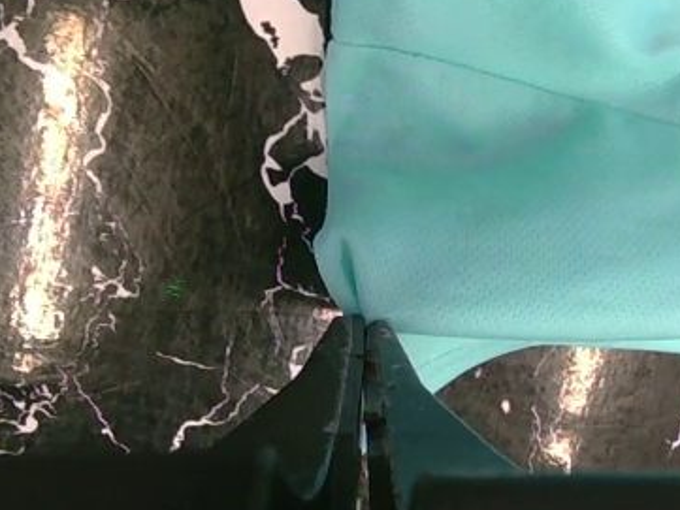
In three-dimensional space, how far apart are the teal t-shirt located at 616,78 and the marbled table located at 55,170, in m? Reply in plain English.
It comes to 0.146 m.
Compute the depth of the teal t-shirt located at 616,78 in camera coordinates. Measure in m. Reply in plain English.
Roughly 0.190 m.
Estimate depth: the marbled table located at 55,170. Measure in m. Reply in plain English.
I'd estimate 0.185 m.
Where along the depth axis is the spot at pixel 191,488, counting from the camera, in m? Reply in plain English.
That's 0.034 m.
